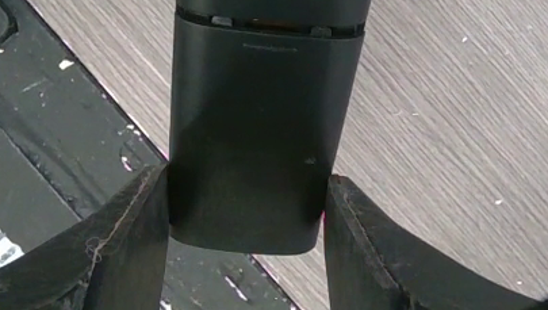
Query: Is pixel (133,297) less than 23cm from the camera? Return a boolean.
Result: True
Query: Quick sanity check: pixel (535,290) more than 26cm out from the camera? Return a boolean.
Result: True
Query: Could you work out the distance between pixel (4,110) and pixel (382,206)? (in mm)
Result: Close to 227mm.
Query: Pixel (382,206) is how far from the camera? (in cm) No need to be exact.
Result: Maybe 34cm.
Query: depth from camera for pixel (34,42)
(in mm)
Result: Looks like 331mm.
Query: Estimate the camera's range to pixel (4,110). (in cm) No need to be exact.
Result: It's 34cm away.
